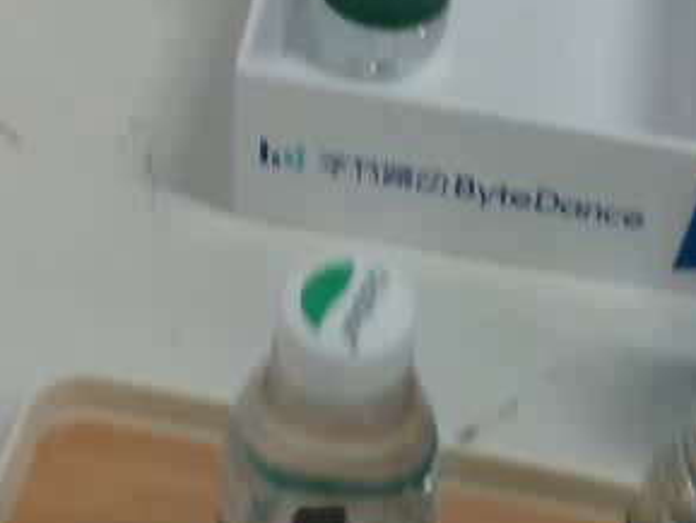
range point (30, 521) to point (34, 324) (millimeters): 83
point (30, 521) camera depth (millimeters): 474
point (665, 167) depth value (millimeters): 521
3D dist point (562, 160) to point (665, 167) (millimeters): 37
